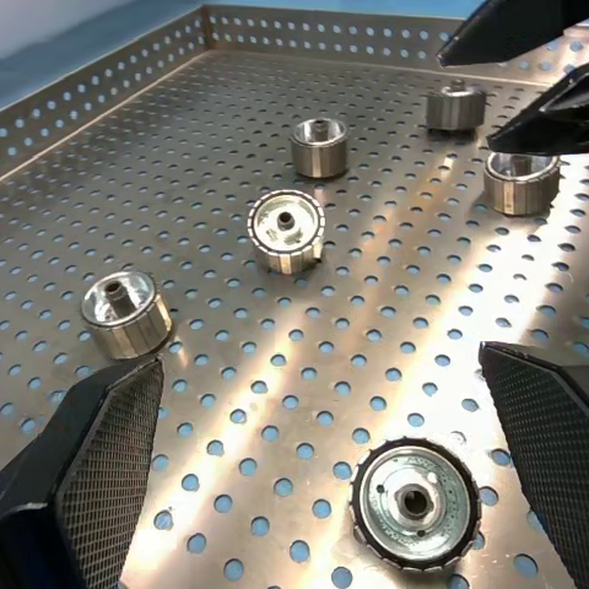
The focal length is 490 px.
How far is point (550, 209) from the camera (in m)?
0.299
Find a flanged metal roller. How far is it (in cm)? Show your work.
Pixel: (287, 221)
Endpoints: (285, 190), (285, 273)
Apparent size = 273 - 190 = 83 px
Real size: about 4.8 cm
Depth = focal length * real size / apparent size = 490 * 4.8 / 83 = 28.3 cm
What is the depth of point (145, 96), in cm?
48.1
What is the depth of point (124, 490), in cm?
7.9
